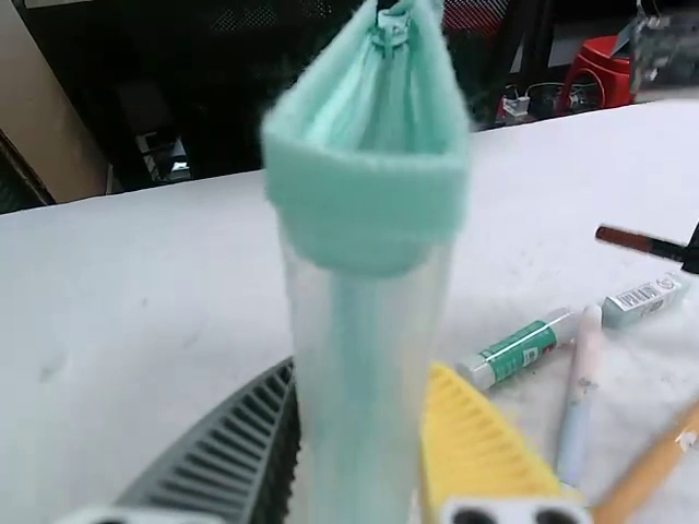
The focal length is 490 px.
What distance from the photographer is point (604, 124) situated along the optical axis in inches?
19.79

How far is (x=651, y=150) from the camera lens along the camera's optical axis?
462 millimetres

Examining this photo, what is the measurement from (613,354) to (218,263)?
276 millimetres

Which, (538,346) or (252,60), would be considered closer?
(538,346)

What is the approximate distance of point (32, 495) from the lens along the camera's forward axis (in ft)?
0.816

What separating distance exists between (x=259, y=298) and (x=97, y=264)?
0.447ft

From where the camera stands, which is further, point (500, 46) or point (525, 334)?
point (500, 46)

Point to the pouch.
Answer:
(366, 164)

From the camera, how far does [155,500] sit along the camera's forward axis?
82 mm

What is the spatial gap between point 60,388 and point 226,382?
10.1 cm

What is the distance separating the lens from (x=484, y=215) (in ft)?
1.329

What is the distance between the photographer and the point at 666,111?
513mm

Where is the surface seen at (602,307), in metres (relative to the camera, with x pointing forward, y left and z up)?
(0.323, -0.165, -0.029)

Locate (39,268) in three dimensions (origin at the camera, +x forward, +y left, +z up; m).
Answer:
(0.380, 0.239, -0.004)

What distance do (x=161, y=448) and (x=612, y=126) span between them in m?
0.497

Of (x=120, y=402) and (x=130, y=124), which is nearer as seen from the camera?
(x=120, y=402)

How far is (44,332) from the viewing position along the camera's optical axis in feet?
1.087

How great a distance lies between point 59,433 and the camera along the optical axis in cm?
27.5
